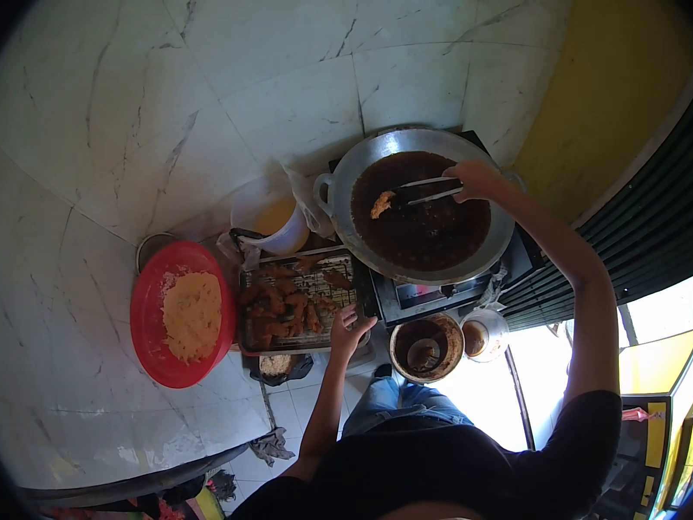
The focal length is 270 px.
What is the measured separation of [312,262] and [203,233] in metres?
0.437

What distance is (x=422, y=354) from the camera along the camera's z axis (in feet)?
3.996

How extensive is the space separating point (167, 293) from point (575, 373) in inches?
42.61

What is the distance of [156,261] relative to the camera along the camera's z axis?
2.336ft

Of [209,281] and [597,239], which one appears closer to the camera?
[597,239]

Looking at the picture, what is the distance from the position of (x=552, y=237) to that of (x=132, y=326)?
1.091m

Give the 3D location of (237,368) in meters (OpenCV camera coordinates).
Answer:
(-0.574, 0.569, 1.234)

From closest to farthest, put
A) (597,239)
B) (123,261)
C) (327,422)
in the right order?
(327,422) < (597,239) < (123,261)

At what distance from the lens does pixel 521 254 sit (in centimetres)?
56.1

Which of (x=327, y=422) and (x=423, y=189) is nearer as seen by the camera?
(x=327, y=422)

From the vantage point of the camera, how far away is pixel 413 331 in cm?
130.1

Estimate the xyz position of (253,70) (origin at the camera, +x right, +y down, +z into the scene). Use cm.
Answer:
(-19.4, -38.5, 41.9)

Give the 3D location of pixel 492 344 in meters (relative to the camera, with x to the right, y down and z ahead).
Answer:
(0.761, 0.447, 1.194)

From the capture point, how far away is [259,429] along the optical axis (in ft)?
3.827

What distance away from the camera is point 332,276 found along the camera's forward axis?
738 mm

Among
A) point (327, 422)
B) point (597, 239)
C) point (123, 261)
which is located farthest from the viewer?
point (123, 261)

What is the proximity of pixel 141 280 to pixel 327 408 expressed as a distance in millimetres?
753

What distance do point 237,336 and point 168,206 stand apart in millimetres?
458

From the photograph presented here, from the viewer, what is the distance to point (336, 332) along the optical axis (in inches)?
20.23

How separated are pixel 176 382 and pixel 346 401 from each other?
2.824ft

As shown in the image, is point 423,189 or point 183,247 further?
point 183,247

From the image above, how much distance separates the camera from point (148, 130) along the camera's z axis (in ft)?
1.406

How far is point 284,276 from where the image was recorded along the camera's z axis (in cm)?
74.7
